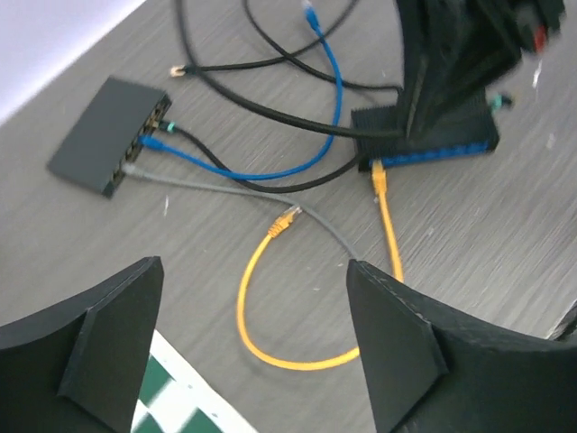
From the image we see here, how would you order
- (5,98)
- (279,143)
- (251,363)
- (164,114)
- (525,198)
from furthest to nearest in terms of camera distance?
(5,98)
(164,114)
(279,143)
(525,198)
(251,363)

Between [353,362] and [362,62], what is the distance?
356 millimetres

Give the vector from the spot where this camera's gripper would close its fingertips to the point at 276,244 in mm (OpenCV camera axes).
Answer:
(0, 10, 266)

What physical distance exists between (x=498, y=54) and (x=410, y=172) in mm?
194

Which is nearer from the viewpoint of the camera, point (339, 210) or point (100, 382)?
point (100, 382)

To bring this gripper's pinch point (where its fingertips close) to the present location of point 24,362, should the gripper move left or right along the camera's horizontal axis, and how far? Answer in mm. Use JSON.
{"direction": "left", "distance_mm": 29}

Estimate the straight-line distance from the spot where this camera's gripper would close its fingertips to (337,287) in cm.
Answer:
25.1

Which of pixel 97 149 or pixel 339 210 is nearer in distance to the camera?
pixel 339 210

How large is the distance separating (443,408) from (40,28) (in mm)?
693

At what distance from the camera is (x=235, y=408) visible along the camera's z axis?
35.5 cm

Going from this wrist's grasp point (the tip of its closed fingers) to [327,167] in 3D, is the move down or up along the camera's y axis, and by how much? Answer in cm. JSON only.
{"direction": "up", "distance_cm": 7.4}

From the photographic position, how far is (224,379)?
1.202ft

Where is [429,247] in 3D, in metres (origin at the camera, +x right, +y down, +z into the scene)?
(0.137, 0.030, 0.390)

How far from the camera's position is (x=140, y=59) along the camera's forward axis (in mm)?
566

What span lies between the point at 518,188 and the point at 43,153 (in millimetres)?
587

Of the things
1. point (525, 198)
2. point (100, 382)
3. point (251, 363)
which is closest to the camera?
point (100, 382)

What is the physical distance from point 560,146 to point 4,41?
2.334 ft

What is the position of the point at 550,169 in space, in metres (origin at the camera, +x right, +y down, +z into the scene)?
(0.260, -0.047, 0.404)

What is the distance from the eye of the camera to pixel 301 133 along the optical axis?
1.532 ft

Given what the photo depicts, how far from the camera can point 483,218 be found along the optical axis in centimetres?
39.4

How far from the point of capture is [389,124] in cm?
42.1

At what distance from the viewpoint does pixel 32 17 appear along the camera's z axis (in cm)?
53.2

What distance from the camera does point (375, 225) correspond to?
1.334 feet

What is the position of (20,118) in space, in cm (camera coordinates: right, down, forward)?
(-40.6, -14.8, 55.8)

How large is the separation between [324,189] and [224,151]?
0.14m

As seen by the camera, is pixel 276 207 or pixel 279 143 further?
pixel 279 143

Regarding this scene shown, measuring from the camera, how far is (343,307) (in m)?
0.38
